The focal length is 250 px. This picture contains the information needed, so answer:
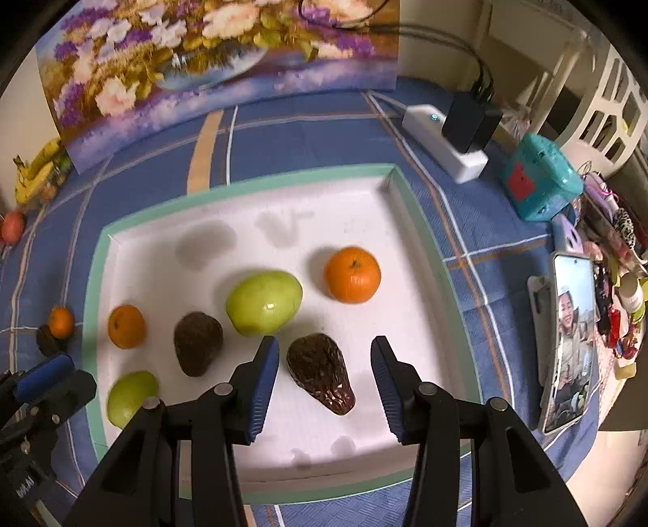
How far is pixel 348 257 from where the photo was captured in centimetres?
15.6

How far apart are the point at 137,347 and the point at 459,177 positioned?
355 mm

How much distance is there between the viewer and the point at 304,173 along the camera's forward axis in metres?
0.190

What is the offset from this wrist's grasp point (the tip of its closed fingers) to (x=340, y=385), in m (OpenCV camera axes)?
(0.009, 0.026, 0.006)

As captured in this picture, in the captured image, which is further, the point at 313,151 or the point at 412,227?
the point at 313,151

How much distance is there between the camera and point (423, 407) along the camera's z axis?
0.223ft

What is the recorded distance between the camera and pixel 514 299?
0.180 m

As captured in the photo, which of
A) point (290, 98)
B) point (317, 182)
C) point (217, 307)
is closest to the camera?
point (217, 307)

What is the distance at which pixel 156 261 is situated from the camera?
0.620ft

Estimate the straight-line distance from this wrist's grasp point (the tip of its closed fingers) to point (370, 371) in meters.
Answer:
0.050

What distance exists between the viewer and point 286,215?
0.677 ft

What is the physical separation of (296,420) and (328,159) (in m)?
0.233

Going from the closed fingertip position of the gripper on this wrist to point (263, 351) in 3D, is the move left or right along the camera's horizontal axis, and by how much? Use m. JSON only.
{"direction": "left", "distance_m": 0.026}

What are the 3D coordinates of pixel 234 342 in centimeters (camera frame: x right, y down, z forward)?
(-6.3, 4.6, 16.5)

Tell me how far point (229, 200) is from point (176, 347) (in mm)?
127

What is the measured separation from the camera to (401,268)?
18.8cm

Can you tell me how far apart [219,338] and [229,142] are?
0.223m

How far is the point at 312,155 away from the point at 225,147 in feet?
0.331

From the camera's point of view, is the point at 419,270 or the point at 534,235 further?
the point at 534,235

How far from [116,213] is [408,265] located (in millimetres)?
321

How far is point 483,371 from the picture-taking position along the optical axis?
156 mm

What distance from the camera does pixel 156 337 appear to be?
6.43 inches

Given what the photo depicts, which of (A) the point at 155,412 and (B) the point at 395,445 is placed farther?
(B) the point at 395,445

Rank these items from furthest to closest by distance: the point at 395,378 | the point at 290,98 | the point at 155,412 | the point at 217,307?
the point at 290,98 > the point at 217,307 > the point at 395,378 > the point at 155,412

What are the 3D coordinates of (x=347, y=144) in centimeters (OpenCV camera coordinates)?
(2.7, -14.7, 24.5)

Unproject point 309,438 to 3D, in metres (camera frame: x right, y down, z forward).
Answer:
(-0.009, 0.106, 0.141)

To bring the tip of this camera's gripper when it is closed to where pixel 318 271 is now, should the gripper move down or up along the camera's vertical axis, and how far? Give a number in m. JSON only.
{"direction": "up", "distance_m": 0.042}
